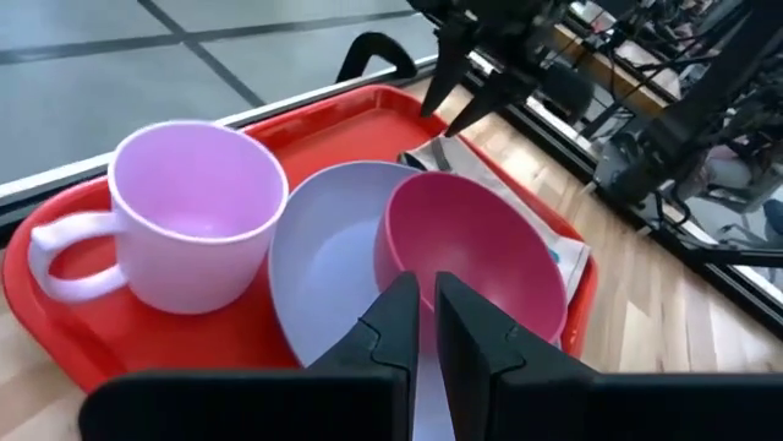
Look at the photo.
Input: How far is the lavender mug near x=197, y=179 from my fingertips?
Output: ~20.3 centimetres
